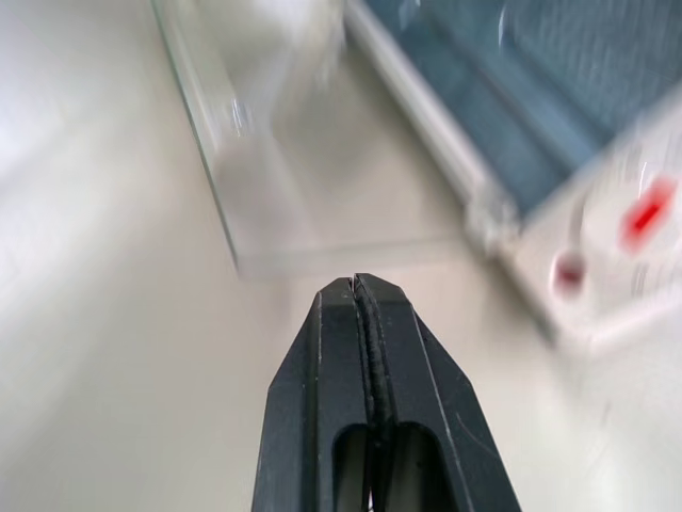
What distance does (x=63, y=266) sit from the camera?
160 millimetres

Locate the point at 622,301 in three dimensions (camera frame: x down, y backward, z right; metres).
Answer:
(0.019, -0.176, 0.122)

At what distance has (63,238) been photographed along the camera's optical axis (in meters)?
0.167

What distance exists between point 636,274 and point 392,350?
15.2cm

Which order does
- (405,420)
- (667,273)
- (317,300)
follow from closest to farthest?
(405,420), (317,300), (667,273)

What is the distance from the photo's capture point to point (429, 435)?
0.057 metres

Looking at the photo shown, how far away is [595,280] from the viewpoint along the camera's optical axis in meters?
0.183

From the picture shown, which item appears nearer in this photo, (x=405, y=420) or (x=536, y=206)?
(x=405, y=420)

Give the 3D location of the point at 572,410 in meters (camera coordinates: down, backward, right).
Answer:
(0.073, -0.196, 0.112)

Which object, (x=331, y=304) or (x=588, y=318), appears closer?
(x=331, y=304)

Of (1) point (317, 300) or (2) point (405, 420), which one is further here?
(1) point (317, 300)

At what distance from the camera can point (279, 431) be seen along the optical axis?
0.194ft

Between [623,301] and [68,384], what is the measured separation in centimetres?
21.4

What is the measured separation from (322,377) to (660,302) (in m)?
0.166

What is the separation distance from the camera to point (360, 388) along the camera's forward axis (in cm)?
6.1

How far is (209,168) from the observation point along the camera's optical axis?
21.3 cm

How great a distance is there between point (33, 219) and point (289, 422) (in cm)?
16.3

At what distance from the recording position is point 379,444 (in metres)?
0.059

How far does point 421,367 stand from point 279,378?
2.2 cm

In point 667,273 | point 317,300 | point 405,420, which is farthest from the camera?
point 667,273

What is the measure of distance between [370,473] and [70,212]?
0.171 m

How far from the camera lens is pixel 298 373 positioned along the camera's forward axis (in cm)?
6.7

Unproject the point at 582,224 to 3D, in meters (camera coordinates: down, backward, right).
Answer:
(-0.014, -0.186, 0.110)
